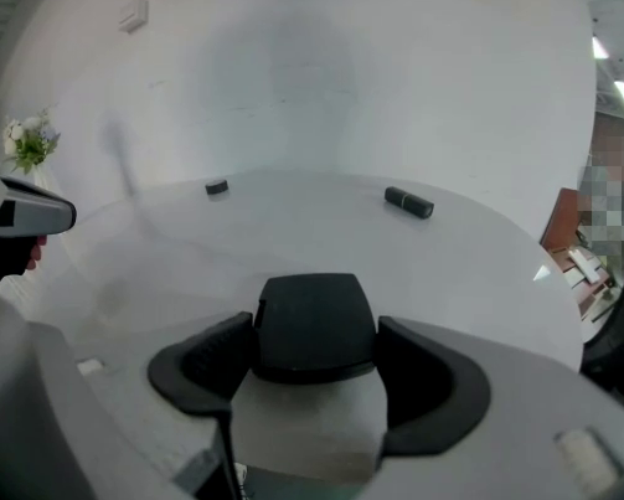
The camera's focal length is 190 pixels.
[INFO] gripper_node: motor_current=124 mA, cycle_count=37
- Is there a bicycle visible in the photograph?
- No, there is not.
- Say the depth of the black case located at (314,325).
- ~10.9 centimeters
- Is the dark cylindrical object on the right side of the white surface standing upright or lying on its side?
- The dark cylindrical object is lying on its side.
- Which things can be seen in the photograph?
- The photograph shows a white surface, black gripper fingers, a black object between them, a dark cylinder, a small black object, white flowers with green leaves, and a white wall.
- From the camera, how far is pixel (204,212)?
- ~29.4 centimeters
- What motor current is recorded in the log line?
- The recorded motor current is 124 mA.
